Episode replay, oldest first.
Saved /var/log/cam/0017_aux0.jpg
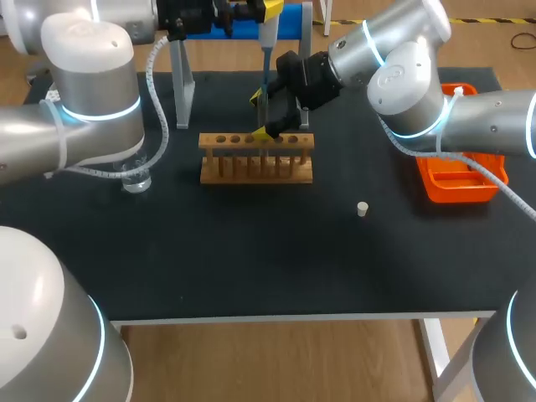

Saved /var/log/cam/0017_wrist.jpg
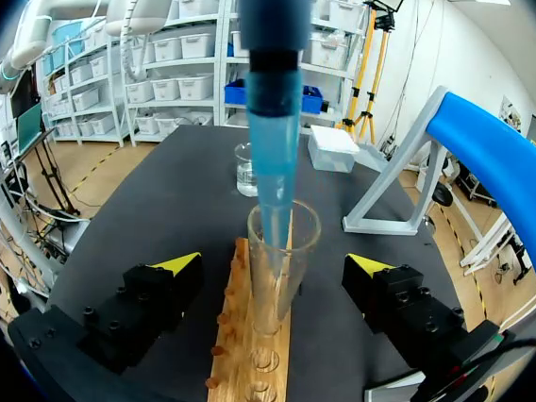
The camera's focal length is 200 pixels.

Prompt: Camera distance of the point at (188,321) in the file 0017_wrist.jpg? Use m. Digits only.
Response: 0.196

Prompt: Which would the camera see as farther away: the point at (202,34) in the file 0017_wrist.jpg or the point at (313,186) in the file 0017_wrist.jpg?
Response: point at (202,34) in the file 0017_wrist.jpg

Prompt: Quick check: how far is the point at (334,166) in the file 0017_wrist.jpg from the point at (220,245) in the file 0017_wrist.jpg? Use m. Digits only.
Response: 0.322

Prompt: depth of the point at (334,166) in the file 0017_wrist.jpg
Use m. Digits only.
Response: 0.456

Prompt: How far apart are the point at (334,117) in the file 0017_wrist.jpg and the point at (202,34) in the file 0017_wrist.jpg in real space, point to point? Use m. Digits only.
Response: 1.416

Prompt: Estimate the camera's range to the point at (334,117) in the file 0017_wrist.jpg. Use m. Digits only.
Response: 1.592

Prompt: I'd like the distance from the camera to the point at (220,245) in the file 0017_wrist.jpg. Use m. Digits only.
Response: 0.288

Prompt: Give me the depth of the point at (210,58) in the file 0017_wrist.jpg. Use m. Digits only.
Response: 1.334

